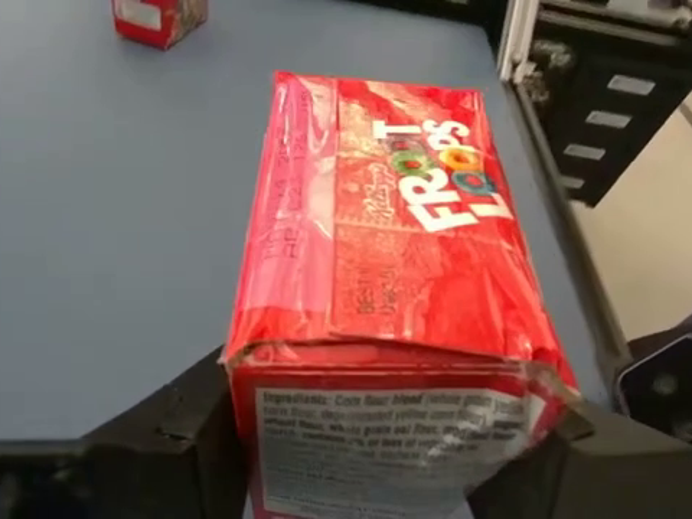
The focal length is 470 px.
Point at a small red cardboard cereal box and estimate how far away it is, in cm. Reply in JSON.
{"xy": [402, 379], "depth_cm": 6.2}
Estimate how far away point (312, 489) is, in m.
0.085
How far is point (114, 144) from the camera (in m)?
0.271
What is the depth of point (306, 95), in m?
0.098
